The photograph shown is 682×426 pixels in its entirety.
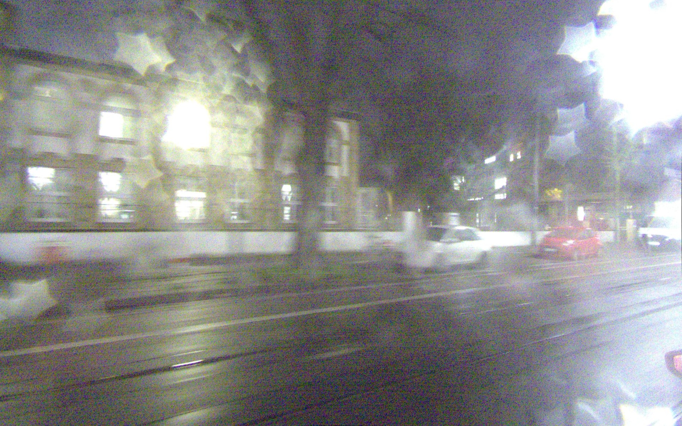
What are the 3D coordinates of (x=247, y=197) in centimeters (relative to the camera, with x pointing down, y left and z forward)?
(-97, 529, 1917)

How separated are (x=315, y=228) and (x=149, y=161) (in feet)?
36.8

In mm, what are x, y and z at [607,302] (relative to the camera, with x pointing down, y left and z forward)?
(1601, -5057, 6702)

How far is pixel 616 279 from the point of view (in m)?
9.42

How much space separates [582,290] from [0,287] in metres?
11.6

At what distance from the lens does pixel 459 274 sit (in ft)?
35.6

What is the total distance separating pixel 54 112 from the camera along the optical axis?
48.8ft

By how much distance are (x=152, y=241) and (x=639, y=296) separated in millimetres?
12995

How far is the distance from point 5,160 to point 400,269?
52.3 ft

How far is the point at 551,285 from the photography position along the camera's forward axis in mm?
8339

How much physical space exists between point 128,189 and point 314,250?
1189 cm

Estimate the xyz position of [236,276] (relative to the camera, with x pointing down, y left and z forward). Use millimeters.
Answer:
(1410, 2595, 8441)

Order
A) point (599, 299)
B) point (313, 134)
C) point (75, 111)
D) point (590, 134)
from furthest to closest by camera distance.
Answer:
point (590, 134) > point (75, 111) > point (313, 134) > point (599, 299)

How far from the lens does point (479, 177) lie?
31.1 metres

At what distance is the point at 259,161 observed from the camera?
19.3 metres

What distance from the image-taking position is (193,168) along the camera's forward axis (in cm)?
1748

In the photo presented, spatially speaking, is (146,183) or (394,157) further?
(394,157)

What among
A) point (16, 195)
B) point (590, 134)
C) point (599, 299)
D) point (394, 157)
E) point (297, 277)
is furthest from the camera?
point (394, 157)

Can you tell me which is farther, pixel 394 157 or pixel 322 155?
pixel 394 157

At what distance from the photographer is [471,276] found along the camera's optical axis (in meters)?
9.91

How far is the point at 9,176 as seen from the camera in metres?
14.0

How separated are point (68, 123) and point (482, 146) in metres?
29.3

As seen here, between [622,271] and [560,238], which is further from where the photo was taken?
[560,238]
